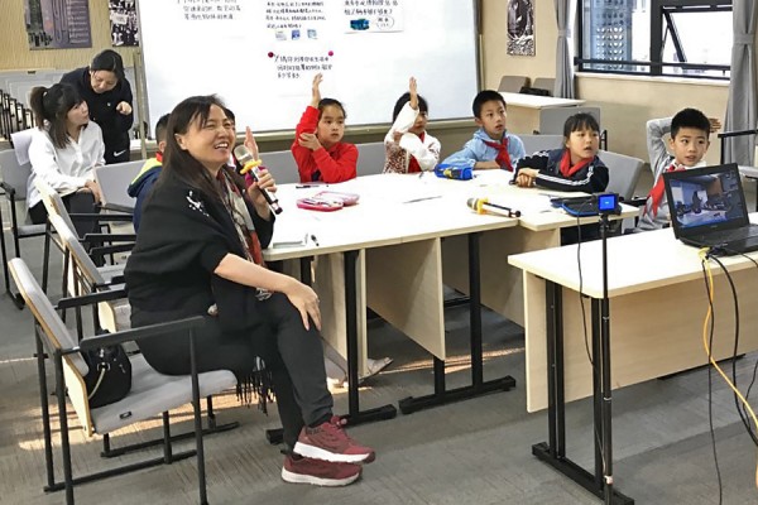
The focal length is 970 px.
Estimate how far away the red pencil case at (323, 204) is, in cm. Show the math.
Opposite edges: (296, 202), (343, 206)
Actual span parallel to the image plane ~ 18.6 cm
Span in the image = sqrt((343 - 296)**2 + (206 - 202)**2) = 47 px
Depth = focal length * actual span / span in the image = 970 * 18.6 / 47 = 383.9 cm
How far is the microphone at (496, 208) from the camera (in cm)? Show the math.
Opposite edges: (466, 204), (520, 211)
Actual span parallel to the image plane ~ 19.9 cm
Span in the image = sqrt((520 - 466)**2 + (211 - 204)**2) = 54 px
Depth = focal length * actual span / span in the image = 970 * 19.9 / 54 = 357.5 cm
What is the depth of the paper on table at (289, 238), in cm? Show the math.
Opposite edges: (272, 239), (306, 236)
Actual span parallel to the image plane ~ 11.8 cm
Span in the image = sqrt((306 - 272)**2 + (239 - 236)**2) = 34 px
Depth = focal length * actual span / span in the image = 970 * 11.8 / 34 = 336.6 cm
